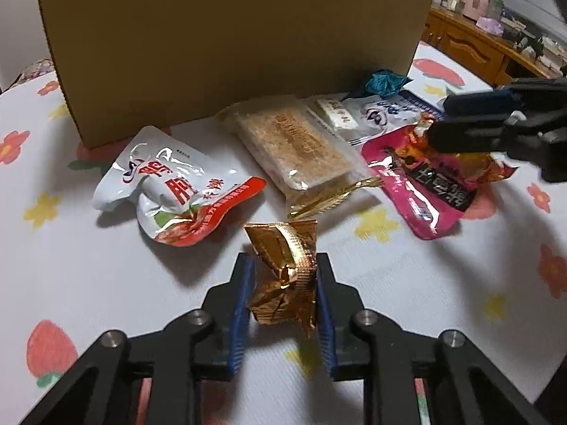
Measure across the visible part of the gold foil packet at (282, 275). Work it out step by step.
Real size ≈ 4.2 cm
Edge pixels: (280, 222), (285, 322)
Size in pixels = √((285 - 280)² + (322 - 222)²) = 100 px
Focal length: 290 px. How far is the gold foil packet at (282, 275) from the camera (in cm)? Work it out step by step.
Depth = focal length × real size / size in pixels = 290 × 4.2 / 100 = 12.2 cm
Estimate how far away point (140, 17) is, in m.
0.129
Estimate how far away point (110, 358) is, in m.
0.055
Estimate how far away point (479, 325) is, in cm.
11.7
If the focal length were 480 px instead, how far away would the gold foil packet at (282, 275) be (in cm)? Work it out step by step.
Depth = focal length × real size / size in pixels = 480 × 4.2 / 100 = 20.2 cm
